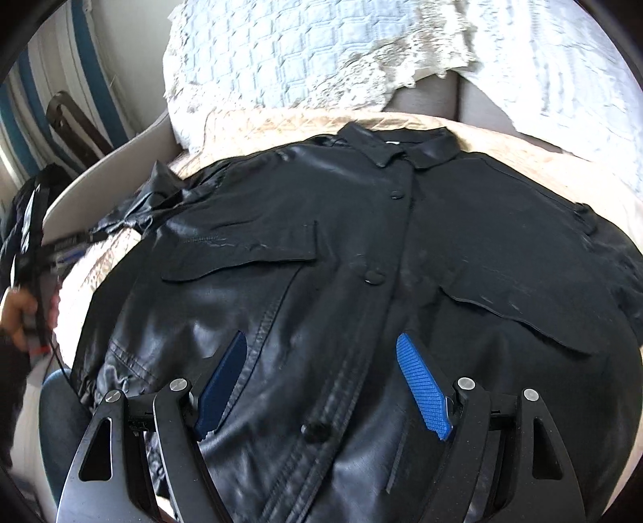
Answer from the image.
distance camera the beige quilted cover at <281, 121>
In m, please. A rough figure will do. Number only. 0.42
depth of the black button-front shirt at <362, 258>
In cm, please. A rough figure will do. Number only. 22
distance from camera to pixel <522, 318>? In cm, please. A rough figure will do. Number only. 15
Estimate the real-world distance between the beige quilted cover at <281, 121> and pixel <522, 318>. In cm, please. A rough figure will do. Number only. 48
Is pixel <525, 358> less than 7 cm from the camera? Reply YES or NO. NO
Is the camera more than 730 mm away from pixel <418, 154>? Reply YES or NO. NO
